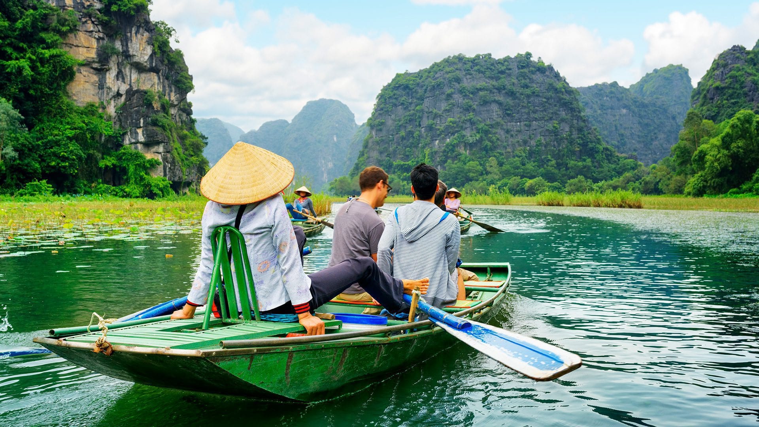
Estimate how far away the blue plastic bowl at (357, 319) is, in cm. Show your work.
Edges: (334, 317), (387, 320)
Actual size ≈ 36.9 cm
Size in the image = sqrt((387 - 334)^2 + (320 - 317)^2) = 53 px
Focal length ≈ 530 px
Distance from the camera = focal length * actual size / size in the image = 530 * 36.9 / 53 = 369.0 cm
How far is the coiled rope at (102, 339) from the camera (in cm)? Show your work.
Edges: (95, 312), (95, 352)
Actual size ≈ 18.5 cm
Size in the image = 352 - 312 = 40 px
Distance from the camera = focal length * actual size / size in the image = 530 * 18.5 / 40 = 245.1 cm
